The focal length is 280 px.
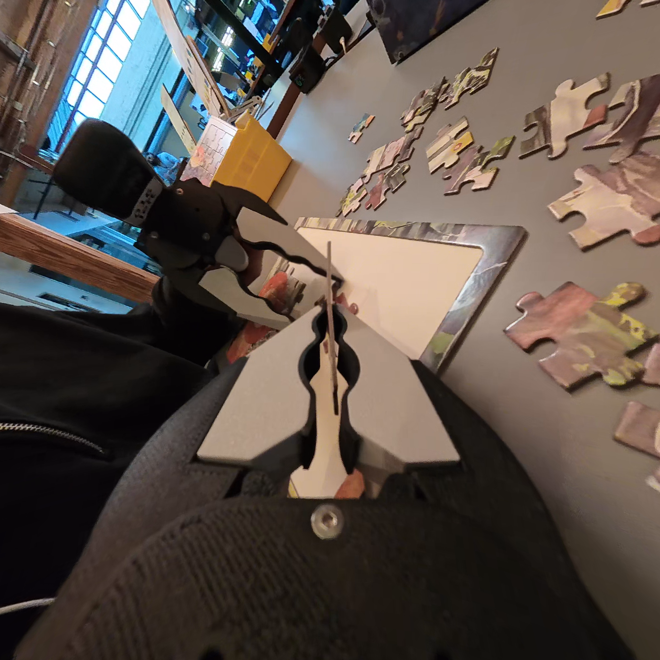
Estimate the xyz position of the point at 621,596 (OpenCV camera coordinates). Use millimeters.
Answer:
(80, 73, 76)

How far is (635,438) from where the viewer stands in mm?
84

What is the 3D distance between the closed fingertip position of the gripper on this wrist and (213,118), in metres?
0.75

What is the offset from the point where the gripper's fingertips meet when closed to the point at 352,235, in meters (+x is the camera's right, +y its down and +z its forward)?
(0.021, -0.072, 0.103)

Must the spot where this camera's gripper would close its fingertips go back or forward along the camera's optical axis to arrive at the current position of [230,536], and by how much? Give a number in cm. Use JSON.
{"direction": "back", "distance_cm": 10.5}

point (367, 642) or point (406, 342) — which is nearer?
point (367, 642)

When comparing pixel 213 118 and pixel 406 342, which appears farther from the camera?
pixel 213 118

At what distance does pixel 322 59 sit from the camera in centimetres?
60.1

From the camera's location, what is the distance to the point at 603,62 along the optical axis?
0.14m

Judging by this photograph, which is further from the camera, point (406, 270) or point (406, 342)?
point (406, 270)

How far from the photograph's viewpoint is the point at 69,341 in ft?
0.86

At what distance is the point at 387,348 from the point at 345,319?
24 mm

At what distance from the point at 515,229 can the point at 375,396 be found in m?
0.12

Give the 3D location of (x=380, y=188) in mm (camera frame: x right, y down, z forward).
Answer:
(45, -127, 248)

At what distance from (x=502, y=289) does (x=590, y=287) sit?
0.03 m

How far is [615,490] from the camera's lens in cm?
8.4

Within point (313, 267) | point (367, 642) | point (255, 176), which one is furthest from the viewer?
point (255, 176)

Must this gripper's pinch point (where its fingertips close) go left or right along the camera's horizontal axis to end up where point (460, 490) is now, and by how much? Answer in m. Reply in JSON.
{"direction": "right", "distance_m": 0.027}

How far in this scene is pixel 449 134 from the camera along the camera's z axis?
20.4cm

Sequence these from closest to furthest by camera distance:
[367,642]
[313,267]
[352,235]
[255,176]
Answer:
1. [367,642]
2. [313,267]
3. [352,235]
4. [255,176]

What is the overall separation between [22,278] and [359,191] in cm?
659.2

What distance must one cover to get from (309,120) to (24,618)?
692 mm

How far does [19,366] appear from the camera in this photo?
0.22 m

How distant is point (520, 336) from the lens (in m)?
0.12

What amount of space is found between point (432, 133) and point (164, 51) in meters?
7.43

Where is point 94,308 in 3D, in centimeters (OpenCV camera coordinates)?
(-417.0, -38.6, 489.3)

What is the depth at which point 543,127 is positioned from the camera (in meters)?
0.15
